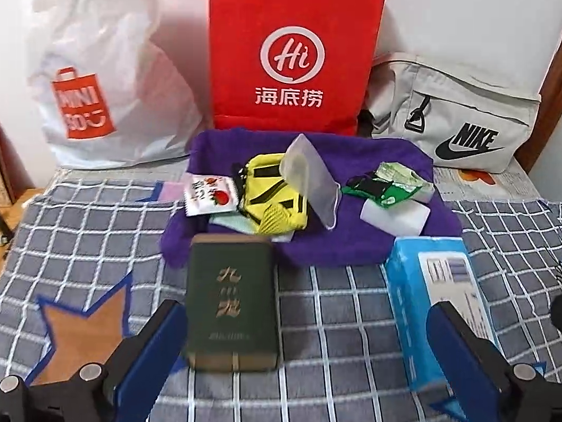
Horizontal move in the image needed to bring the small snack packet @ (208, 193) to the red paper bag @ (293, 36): right.
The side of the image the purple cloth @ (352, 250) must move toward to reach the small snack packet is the left.
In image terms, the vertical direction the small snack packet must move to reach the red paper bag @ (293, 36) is up.
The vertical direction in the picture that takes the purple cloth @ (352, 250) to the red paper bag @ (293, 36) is up.
